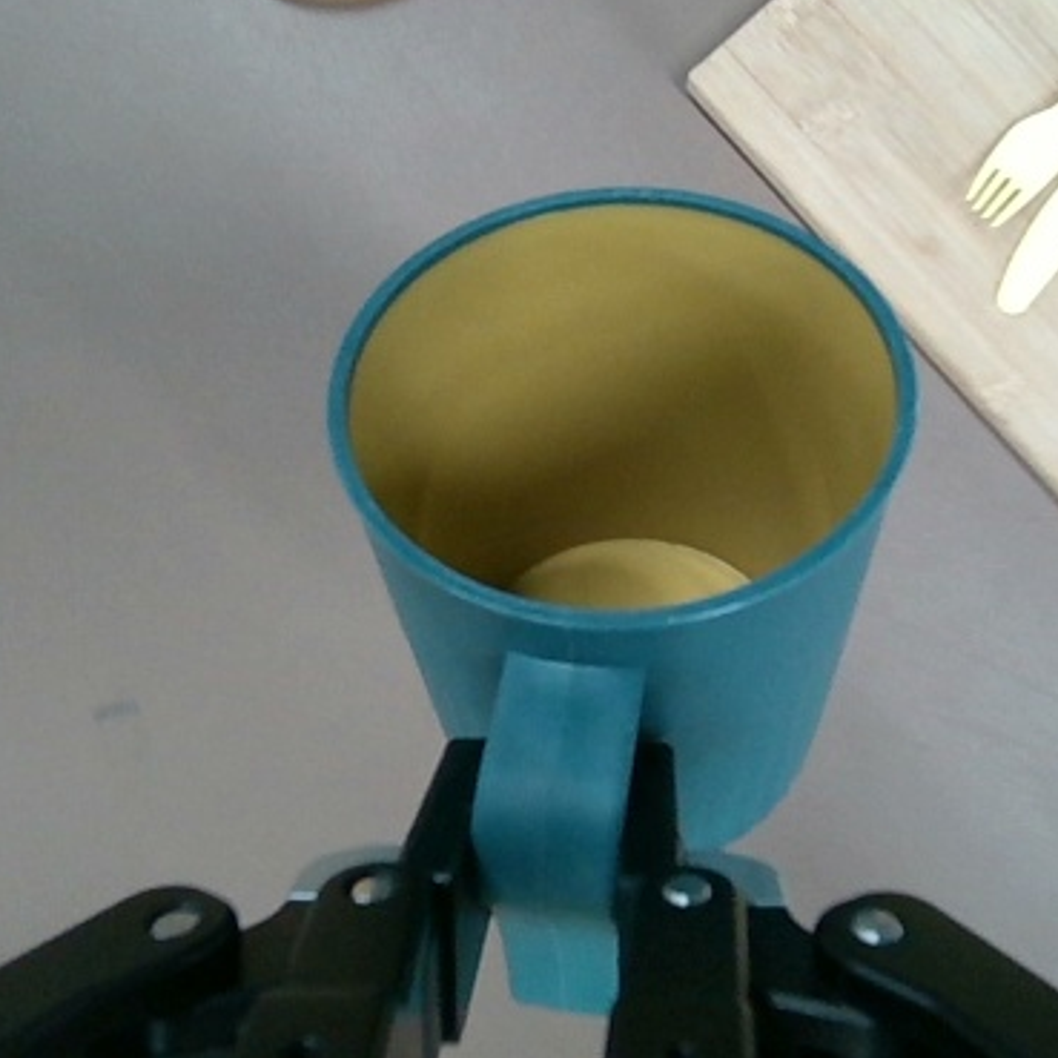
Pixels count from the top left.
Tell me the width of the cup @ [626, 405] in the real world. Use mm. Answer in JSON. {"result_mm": 68}
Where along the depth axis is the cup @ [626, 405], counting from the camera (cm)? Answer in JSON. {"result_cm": 21}
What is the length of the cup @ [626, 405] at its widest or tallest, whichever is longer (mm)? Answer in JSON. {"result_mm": 110}
